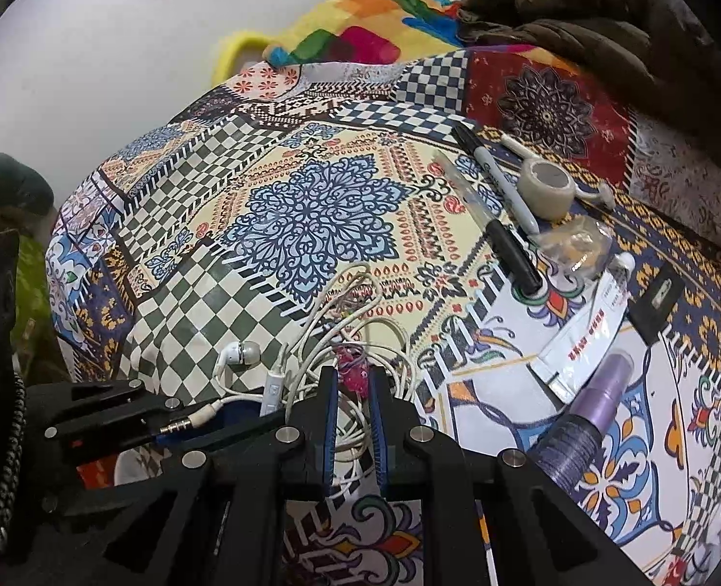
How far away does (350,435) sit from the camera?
121 mm

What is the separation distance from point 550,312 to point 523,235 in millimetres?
52

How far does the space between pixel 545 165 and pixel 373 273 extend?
13.4 cm

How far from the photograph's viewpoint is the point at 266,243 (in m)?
0.190

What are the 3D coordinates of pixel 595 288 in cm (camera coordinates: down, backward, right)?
(-0.4, -13.2, 13.4)

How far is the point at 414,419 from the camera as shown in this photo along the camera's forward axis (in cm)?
8.5

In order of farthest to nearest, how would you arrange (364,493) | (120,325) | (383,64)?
(383,64), (120,325), (364,493)

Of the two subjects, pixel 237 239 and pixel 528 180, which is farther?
pixel 237 239

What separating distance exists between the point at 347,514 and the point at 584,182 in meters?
0.264

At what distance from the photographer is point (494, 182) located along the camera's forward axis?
0.580 feet

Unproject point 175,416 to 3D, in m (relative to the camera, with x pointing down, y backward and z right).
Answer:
(0.050, -0.099, -0.076)

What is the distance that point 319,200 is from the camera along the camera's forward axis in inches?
8.00

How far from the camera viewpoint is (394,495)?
6.4 cm

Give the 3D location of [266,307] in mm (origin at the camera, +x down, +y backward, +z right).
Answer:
(8, -164, -53)

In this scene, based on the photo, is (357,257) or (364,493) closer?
(364,493)

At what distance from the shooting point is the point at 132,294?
0.193 m

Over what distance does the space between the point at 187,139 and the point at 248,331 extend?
29.5 centimetres

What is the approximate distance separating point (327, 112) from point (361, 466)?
0.332 metres

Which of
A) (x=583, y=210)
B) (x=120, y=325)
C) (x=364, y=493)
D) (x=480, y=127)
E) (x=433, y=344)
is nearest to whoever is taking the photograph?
(x=364, y=493)

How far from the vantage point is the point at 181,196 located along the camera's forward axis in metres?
0.258

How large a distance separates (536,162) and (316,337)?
6.78 inches

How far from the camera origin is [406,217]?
18.0 centimetres

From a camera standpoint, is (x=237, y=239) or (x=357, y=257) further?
(x=237, y=239)
